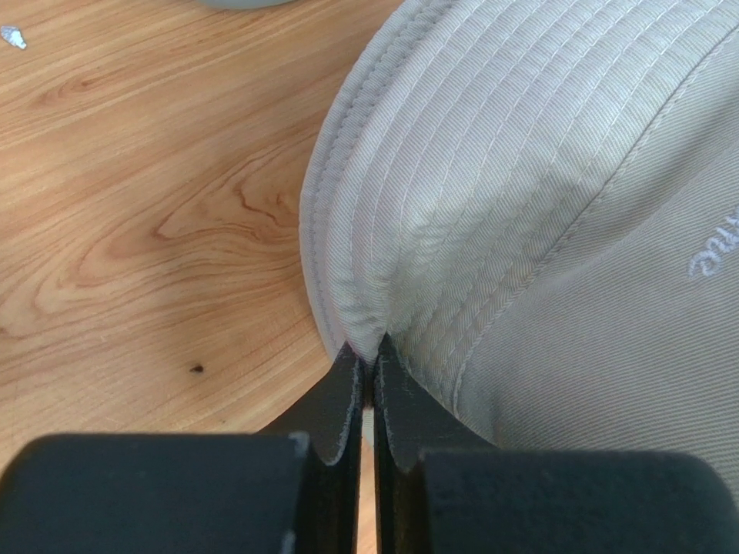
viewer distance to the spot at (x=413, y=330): 15 cm
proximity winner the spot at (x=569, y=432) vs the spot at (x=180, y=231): the spot at (x=569, y=432)
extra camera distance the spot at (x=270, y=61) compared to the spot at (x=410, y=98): 10 cm
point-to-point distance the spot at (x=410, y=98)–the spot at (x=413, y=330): 7 cm
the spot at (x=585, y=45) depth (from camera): 14 cm
